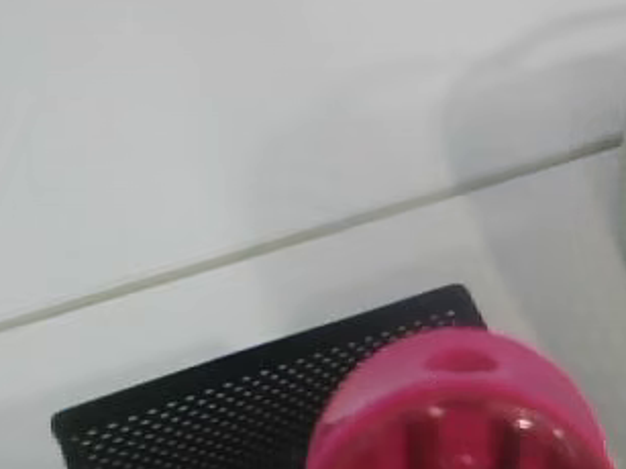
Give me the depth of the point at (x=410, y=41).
37.9 cm
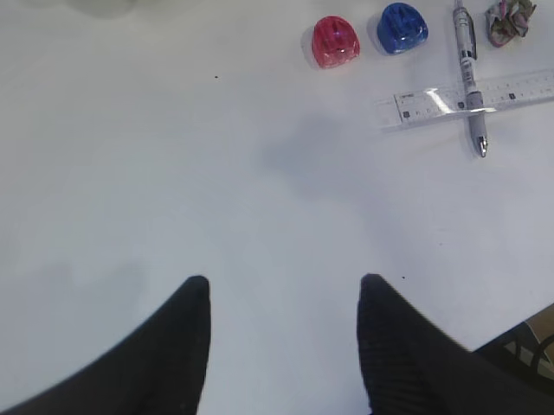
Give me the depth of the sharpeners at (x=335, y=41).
36.0 cm
